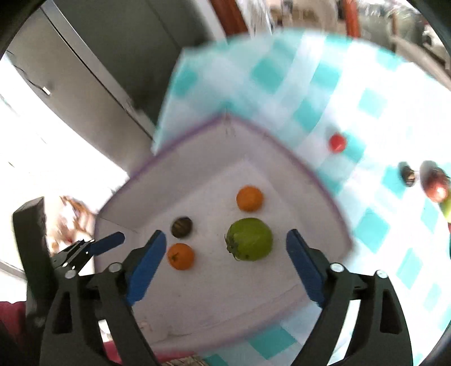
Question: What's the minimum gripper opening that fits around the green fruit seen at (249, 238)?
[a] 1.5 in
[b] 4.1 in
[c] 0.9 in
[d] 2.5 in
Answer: d

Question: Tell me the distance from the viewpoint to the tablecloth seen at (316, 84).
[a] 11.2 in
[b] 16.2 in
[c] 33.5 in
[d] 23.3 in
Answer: a

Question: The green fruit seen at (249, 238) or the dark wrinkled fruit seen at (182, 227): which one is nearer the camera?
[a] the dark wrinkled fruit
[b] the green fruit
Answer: b

